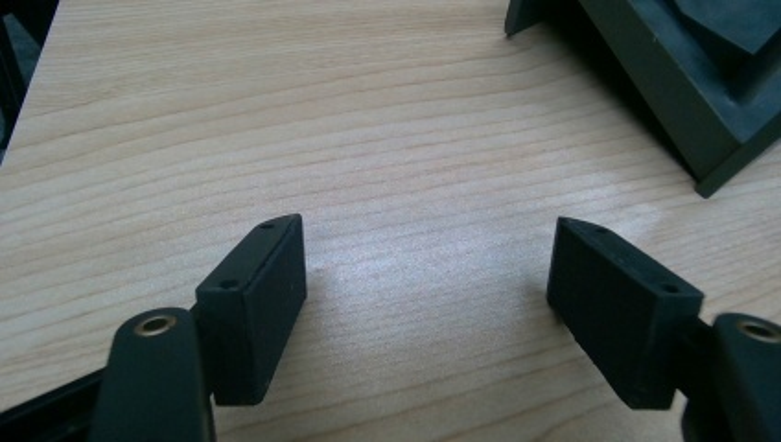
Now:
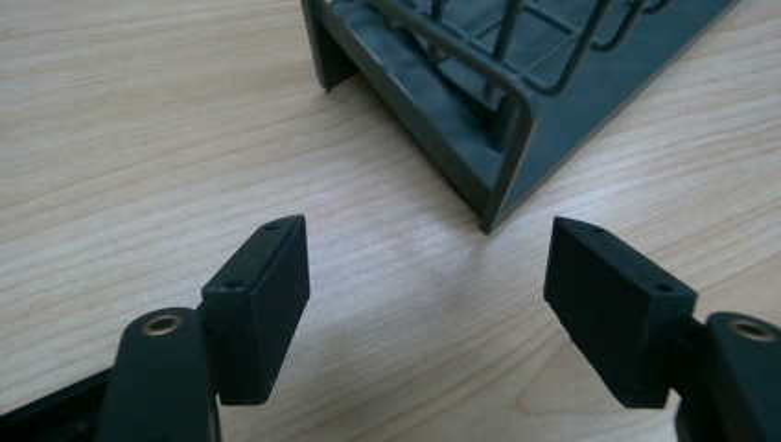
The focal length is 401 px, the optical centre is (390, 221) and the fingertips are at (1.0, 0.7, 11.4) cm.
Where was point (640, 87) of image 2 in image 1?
out of view
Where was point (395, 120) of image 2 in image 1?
[590, 70]
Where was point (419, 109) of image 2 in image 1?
[660, 43]
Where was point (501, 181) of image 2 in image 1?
[762, 132]
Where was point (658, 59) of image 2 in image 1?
out of view
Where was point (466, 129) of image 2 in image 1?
[704, 75]
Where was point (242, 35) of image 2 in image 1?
out of view
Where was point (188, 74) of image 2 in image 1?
[362, 7]
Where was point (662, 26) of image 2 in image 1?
out of view
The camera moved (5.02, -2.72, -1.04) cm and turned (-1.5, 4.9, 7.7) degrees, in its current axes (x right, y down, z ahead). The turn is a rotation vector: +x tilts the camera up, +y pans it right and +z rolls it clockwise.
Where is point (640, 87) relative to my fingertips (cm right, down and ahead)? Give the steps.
In image 1: out of view, so can't triangulate
Depth by eye ≈ 16.1 cm
Right of the camera = (x − centre x) × depth ÷ focal length = (640 − 390) × 16.1 ÷ 401 = 10.0 cm
Down from the camera = (y − centre y) × depth ÷ focal length = (87 − 221) × 16.1 ÷ 401 = -5.4 cm
From the fingertips = (right, down, depth) − fingertips = (10.0, -5.4, 16.1) − (1.0, 0.7, 11.4) = (9.0, -6.1, 4.7) cm
Would the fingertips close on that exact spot? no
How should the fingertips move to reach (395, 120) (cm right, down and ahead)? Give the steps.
In image 1: (590, 70)
Lens distortion: small
Corrected for the turn = (590, 70) rotated by (1.5, -4.9, -7.7) degrees = (529, 41)
Parallax in x = 529 − 395 = 134 px
Pixels from centre = 529 − 390 = 139 px
Depth = (focal length × move right − pixels from centre × move ahead) ÷ parallax = (401 × 5.02 − 139 × (-1.04)) ÷ 134 = (2013.02 − (-144.56)) ÷ 134 = 2157.58 ÷ 134 = 16.1 cm
Right of the camera = (x − centre x) × depth ÷ focal length = (395 − 390) × 16.1 ÷ 401 = 0.2 cm
Down from the camera = (y − centre y) × depth ÷ focal length = (120 − 221) × 16.1 ÷ 401 = -4.1 cm
From the fingertips = (right, down, depth) − fingertips = (0.2, -4.1, 16.1) − (1.0, 0.7, 11.4) = (-0.8, -4.8, 4.7) cm
Would the fingertips close on that exact spot? no
